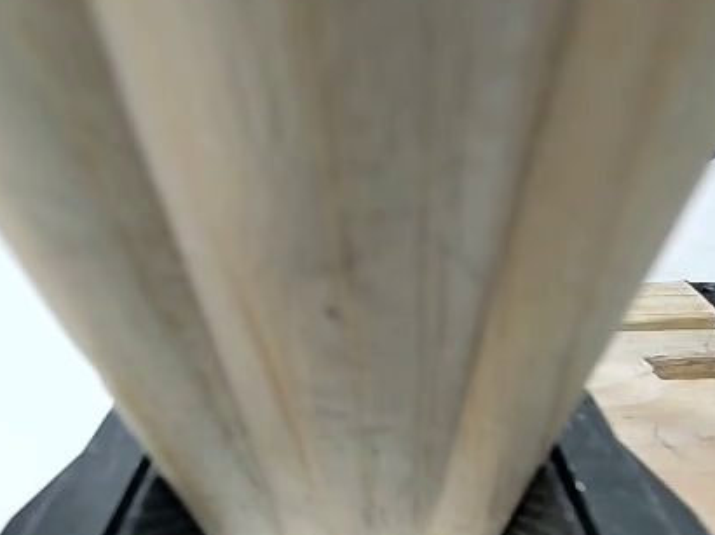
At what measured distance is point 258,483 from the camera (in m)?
0.060

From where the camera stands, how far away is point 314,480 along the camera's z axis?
0.059 meters

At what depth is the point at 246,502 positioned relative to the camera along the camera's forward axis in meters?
0.062

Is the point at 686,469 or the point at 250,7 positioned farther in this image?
the point at 686,469

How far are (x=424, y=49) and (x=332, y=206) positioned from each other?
0.014m

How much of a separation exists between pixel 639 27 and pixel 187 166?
0.039m

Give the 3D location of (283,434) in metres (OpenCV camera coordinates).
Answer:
(-0.008, 0.018, 0.056)

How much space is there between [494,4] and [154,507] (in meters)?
0.060

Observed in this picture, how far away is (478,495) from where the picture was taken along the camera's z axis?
60 mm

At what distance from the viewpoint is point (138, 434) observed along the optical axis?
5.9 cm

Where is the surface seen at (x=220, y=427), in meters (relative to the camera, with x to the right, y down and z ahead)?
(-0.015, 0.018, 0.056)

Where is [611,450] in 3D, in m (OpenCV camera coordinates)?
(0.030, 0.021, 0.059)

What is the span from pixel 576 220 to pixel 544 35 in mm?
15

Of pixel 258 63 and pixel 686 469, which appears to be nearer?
pixel 258 63

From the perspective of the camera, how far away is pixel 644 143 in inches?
1.83

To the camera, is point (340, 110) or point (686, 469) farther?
point (686, 469)

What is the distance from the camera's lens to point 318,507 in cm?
6.2

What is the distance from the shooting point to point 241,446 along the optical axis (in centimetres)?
5.7

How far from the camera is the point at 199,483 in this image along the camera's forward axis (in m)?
0.061

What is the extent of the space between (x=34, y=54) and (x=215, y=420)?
0.119 ft
